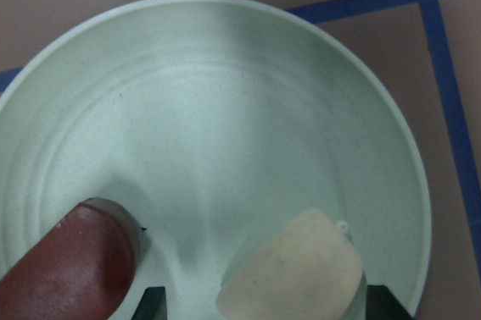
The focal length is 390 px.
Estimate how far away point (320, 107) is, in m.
0.184
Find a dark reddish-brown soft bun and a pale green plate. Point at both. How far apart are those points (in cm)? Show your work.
Dark reddish-brown soft bun: at (70, 282), depth ≈ 15.2 cm
Pale green plate: at (211, 113), depth ≈ 18.7 cm
Difference in the image plane ≈ 8.7 cm
Depth difference = 18.7 − 15.2 = 3.5 cm
Total distance = √(difference in the image plane² + depth difference²) = √(8.7² + 3.5²) = 9.4 cm
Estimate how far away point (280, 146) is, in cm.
18.8
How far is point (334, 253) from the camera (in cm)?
16.8
